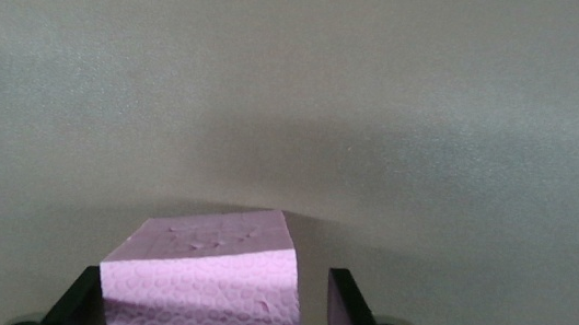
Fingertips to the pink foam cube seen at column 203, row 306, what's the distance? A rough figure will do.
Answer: 0.04m
